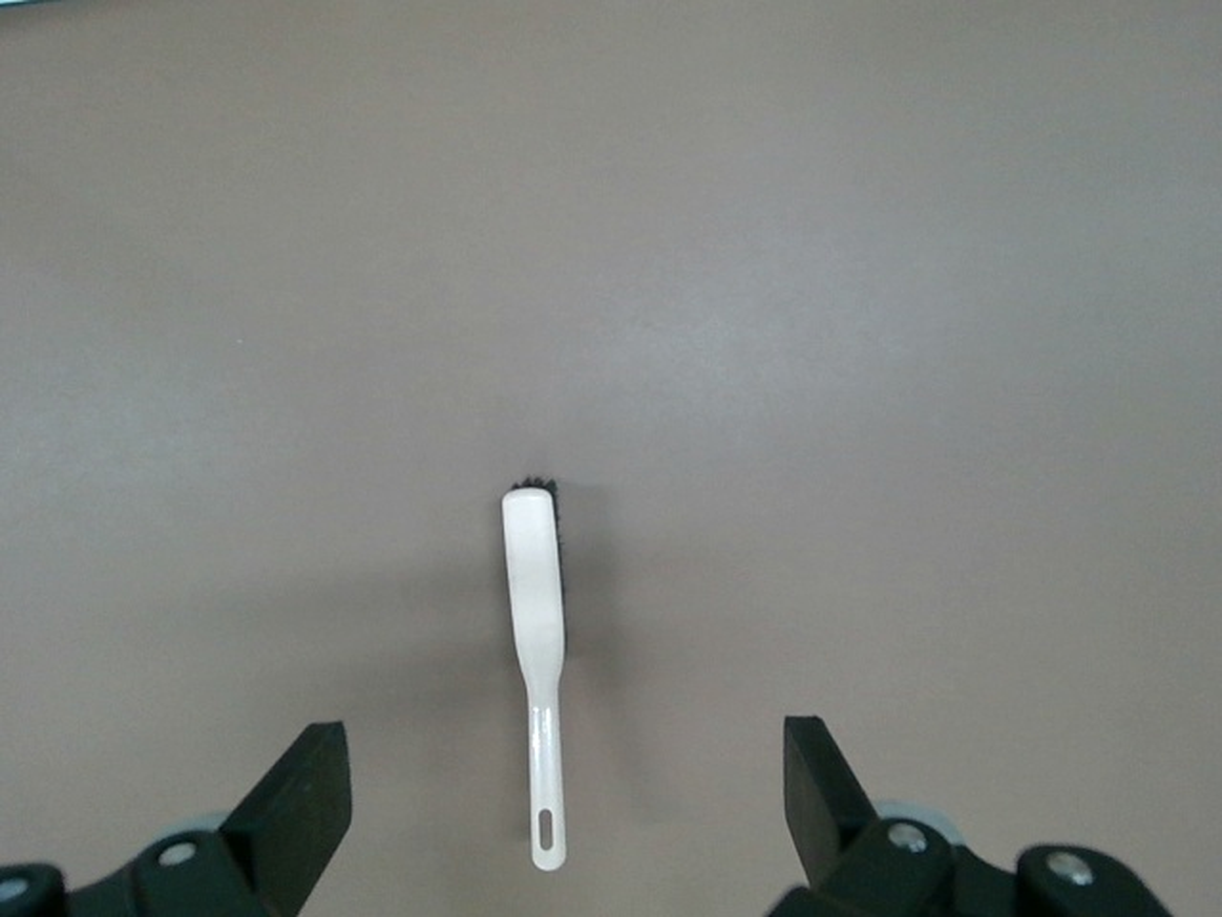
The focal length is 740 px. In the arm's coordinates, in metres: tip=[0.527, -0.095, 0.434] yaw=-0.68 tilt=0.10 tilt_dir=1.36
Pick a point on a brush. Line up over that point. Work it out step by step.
Brush: pixel (527, 507)
Spot straight below the gripper: (622, 521)
Error right in the image ≈ -0.069 m
Error up in the image ≈ 0.016 m
Image right, in the arm's axes = (cos(yaw), sin(yaw)) = (cos(-0.68), sin(-0.68)) = (0.778, -0.629)
Image up, in the arm's axes = (-sin(yaw), cos(yaw)) = (0.629, 0.778)
Move = error right × image right + error up × image up = -0.069 × (0.778, -0.629) + 0.016 × (0.629, 0.778) = (-0.044, 0.056) m
New position = tip + move = (0.527, -0.095) + (-0.044, 0.056) = (0.483, -0.039) m
Length of the move = √((-0.044)² + 0.056²) = 0.071 m
Lined up to begin with (within 0.02 m)? 0.071 ≥ 0.02, so no
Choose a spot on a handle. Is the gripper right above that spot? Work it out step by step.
Handle: pixel (548, 849)
Spot straight below the gripper: (622, 521)
Error right in the image ≈ -0.054 m
Error up in the image ≈ -0.235 m
Image right, in the arm's axes = (cos(yaw), sin(yaw)) = (cos(-0.68), sin(-0.68)) = (0.778, -0.629)
Image up, in the arm's axes = (-sin(yaw), cos(yaw)) = (0.629, 0.778)
Move = error right × image right + error up × image up = -0.054 × (0.778, -0.629) + (-0.235) × (0.629, 0.778) = (-0.190, -0.149) m
New position = tip + move = (0.527, -0.095) + (-0.190, -0.149) = (0.337, -0.244) m
Length of the move = √((-0.190)² + (-0.149)²) = 0.241 m
Lined up (within 0.02 m)? 0.241 ≥ 0.02, so no
